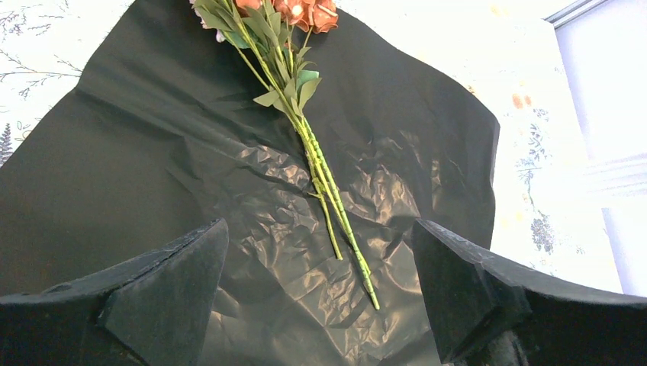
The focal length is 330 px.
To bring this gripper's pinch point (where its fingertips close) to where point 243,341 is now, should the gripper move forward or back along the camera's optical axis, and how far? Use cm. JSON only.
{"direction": "forward", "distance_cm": 15.7}

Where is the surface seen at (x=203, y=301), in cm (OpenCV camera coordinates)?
(-4.5, 4.2, 12.0)

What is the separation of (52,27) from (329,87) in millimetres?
278

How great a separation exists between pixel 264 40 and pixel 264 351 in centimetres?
30.4

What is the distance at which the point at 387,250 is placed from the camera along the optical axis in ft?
1.345

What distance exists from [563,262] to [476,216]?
259 millimetres

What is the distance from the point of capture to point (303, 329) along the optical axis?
1.105 feet

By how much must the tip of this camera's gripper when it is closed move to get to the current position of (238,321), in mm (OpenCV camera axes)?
(-80, 109, 159)

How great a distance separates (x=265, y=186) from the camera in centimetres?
34.9

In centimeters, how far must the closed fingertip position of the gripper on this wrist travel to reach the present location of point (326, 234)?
22.6

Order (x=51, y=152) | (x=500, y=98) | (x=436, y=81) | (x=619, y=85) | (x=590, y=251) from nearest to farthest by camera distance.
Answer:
(x=51, y=152) < (x=436, y=81) < (x=500, y=98) < (x=590, y=251) < (x=619, y=85)

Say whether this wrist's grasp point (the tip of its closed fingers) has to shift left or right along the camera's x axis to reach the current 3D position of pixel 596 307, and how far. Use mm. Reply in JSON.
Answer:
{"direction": "right", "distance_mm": 44}

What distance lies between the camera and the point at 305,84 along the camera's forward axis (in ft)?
1.116

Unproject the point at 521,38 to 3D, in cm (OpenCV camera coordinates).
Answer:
(43.0, -32.4, 71.0)

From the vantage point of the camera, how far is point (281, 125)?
1.224 ft

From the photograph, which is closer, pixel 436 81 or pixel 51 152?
pixel 51 152

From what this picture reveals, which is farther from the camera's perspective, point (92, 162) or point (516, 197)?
point (516, 197)

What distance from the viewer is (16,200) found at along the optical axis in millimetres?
249

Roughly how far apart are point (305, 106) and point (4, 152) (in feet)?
0.905

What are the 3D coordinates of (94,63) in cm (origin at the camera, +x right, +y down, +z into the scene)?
(-20.9, -11.1, 29.3)

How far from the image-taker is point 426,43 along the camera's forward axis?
54.0 centimetres

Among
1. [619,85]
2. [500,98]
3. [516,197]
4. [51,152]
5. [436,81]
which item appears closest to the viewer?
[51,152]

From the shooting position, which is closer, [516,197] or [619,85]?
[516,197]

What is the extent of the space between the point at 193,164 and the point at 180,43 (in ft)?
0.420

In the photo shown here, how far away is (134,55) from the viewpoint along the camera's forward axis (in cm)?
31.1

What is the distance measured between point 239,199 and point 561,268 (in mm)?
609

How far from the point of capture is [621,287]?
0.701 m
